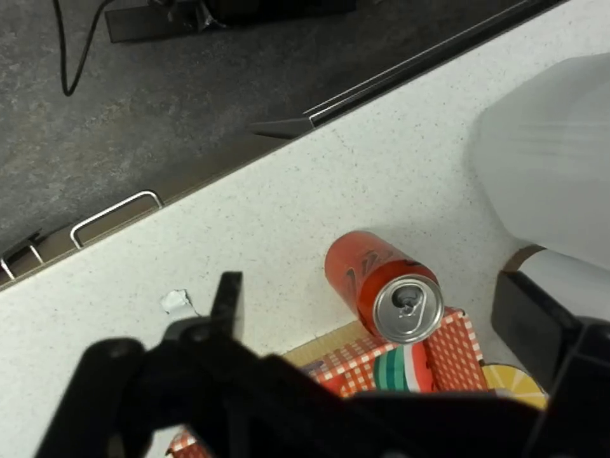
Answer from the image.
Q1. distance from the can at pixel <359, 266> to the surface at <21, 224>?
A1. 114.5 centimeters

Q2. Depth estimate for the can at pixel <359, 266>, please.
A2. 37.3 centimeters

Q3. Next: depth of the surface at <246, 83> minus depth of the surface at <506, 376>.
A3. 84.5 centimeters

Q4. Estimate the real-world distance between the surface at <107, 319> and the surface at <238, 83>.
A4. 93.7 centimeters

Q5. Does the surface at <107, 319> or the surface at <238, 83> sit farther from the camera?
A5. the surface at <238, 83>

